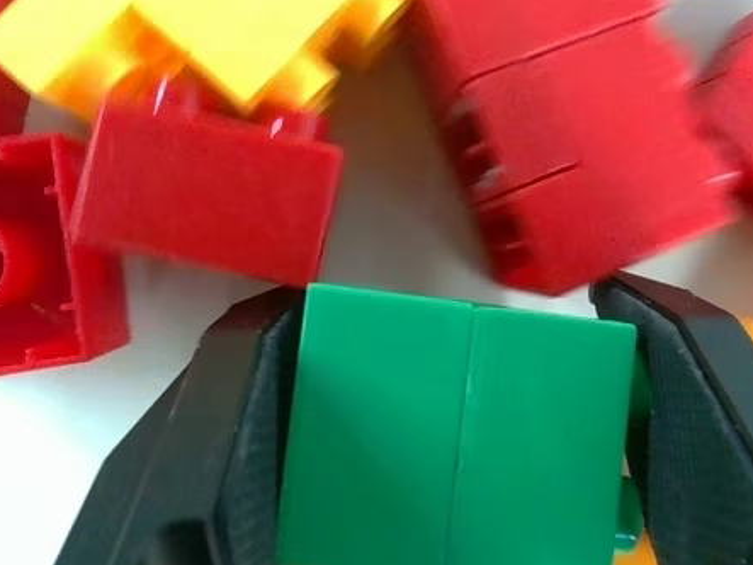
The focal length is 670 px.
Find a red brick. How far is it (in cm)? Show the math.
Pixel: (203, 191)
Opposite edges: (87, 156), (334, 205)
Size in pixels = sqrt((334 - 87)^2 + (205 - 156)^2) = 252 px
Physical size: about 3.0 cm
Depth = focal length * physical size / size in pixels = 670 * 3.0 / 252 = 8.0 cm
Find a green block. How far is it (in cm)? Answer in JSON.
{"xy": [459, 448], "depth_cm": 7.9}
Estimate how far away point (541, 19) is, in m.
0.090
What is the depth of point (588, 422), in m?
0.081
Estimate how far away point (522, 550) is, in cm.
7.8
